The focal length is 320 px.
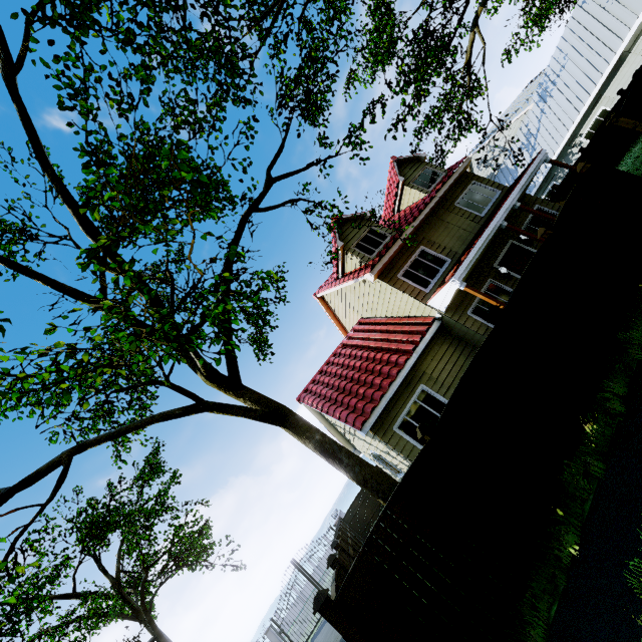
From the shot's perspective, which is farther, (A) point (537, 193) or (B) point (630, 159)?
(A) point (537, 193)

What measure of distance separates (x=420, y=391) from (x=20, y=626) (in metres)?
11.4

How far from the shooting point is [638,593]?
313 centimetres

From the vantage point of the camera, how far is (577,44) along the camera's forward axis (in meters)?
18.6

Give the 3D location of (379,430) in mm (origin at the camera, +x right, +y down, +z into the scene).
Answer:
(2021, 3783, 11055)

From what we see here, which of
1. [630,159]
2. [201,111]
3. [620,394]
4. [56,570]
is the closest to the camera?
[620,394]

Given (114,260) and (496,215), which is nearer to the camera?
(114,260)

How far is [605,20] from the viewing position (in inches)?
662

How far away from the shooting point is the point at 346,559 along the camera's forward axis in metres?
8.59

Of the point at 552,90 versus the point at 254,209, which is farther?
the point at 552,90

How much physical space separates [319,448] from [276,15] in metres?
15.0

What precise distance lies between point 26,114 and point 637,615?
13889 mm

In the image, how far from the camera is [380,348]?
13.4 meters

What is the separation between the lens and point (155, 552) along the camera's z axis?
20.4 metres

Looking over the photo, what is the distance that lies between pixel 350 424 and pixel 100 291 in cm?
883

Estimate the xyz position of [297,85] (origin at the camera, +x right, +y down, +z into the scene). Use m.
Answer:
(-0.77, -7.68, 10.48)

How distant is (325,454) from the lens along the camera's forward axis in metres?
8.04

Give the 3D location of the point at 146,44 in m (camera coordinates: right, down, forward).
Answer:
(-4.24, -6.73, 7.82)

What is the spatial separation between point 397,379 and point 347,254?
5.83 metres

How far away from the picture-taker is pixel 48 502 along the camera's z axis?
22.3 feet

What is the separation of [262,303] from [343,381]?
880cm

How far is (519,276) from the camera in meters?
12.7

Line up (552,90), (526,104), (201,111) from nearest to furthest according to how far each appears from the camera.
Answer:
(201,111)
(552,90)
(526,104)
